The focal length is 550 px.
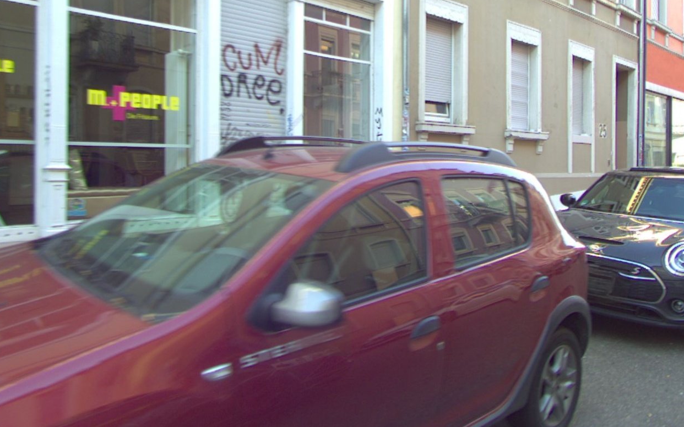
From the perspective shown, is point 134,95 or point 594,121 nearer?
point 134,95

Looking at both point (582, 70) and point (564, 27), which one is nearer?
point (564, 27)

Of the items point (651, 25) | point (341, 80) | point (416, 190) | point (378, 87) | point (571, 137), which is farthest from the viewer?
point (651, 25)

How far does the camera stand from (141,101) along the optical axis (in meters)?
5.57

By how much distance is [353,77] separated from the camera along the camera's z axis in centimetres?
834

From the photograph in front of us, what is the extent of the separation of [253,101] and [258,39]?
74 cm

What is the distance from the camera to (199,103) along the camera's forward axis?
606 centimetres

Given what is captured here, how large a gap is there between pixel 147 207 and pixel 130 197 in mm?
332

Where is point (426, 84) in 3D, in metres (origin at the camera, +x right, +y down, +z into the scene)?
(1.31, -1.94, 8.51)

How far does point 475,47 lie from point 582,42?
4176mm

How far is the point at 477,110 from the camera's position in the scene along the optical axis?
954 centimetres

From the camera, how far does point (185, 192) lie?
2.47 m

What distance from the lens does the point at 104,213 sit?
2.69 meters

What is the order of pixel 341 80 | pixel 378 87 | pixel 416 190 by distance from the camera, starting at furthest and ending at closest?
1. pixel 341 80
2. pixel 378 87
3. pixel 416 190

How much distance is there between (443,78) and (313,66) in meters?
2.19

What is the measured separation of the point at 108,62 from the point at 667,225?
11923mm

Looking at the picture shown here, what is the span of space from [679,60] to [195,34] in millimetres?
15987

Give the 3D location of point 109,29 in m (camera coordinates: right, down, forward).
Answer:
(-3.89, -2.94, 8.68)

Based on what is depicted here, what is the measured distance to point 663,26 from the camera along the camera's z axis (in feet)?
51.4

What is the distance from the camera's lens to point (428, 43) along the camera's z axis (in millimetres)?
8795

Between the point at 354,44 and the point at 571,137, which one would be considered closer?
the point at 354,44

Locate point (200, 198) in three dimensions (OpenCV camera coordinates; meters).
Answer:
(-0.61, -0.06, 2.31)

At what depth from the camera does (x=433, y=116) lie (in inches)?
356
